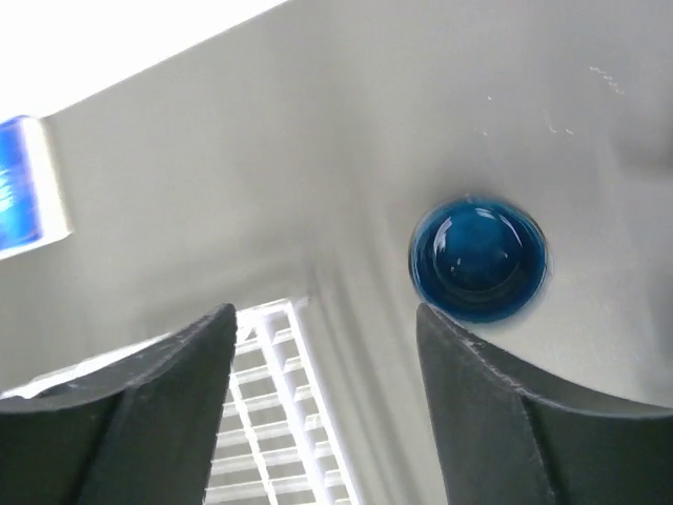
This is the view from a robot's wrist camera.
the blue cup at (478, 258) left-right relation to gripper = right
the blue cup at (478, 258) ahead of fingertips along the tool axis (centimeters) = 14.4
